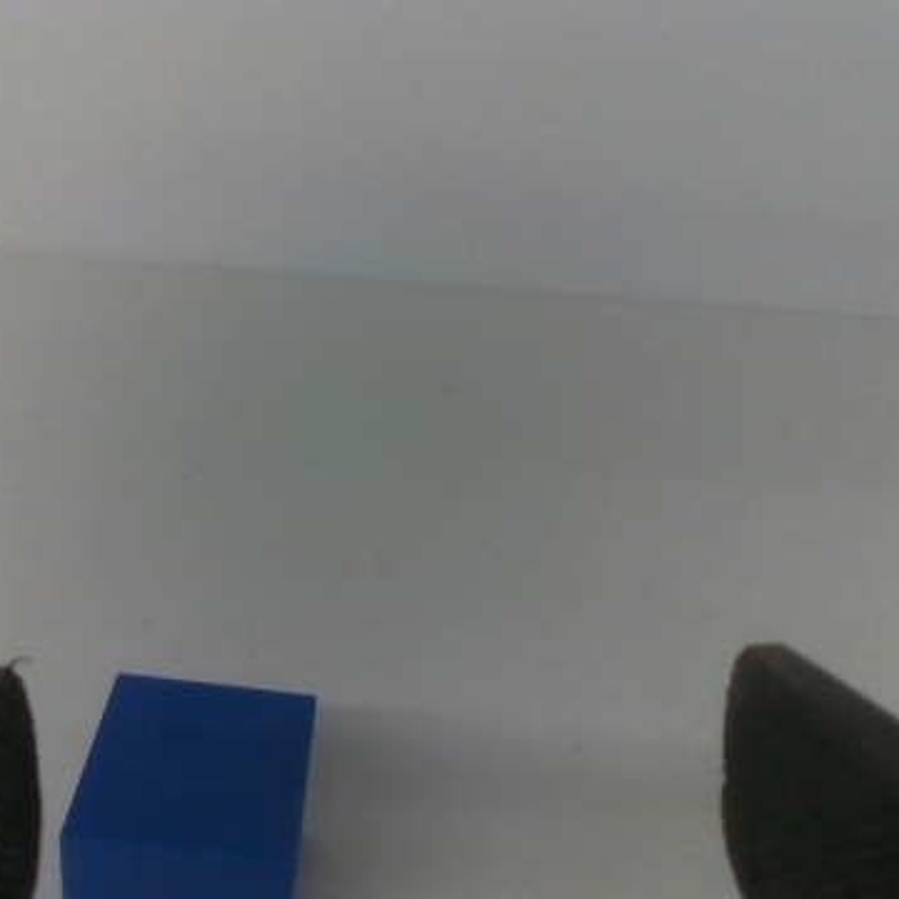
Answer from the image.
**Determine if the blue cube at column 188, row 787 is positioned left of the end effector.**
Yes.

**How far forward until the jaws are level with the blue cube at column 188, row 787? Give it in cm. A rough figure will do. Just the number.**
11

